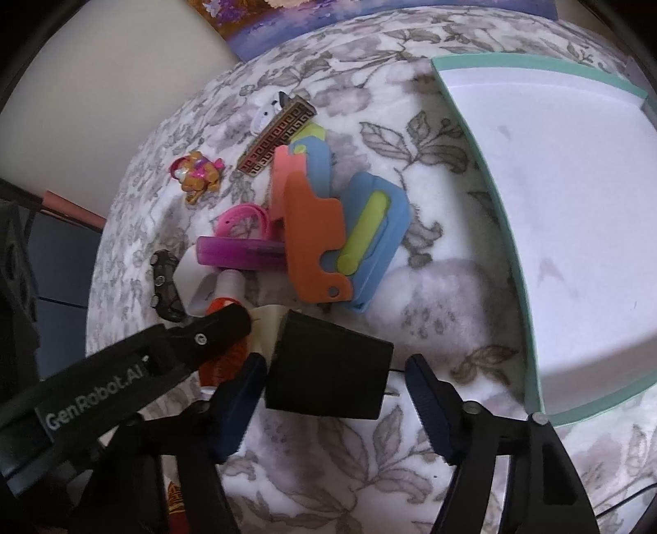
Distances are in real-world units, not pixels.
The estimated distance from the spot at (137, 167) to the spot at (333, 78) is 55.2 centimeters.
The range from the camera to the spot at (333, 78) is 18.6 centimeters.
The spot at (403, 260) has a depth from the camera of 13.3 centimeters.
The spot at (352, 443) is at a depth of 12.3 centimeters.
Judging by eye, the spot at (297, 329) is 10.7 centimeters from the camera.
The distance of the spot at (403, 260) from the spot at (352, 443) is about 10.7 centimeters.
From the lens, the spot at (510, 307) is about 10.4 centimeters away.
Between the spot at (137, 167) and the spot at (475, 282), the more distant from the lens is the spot at (137, 167).
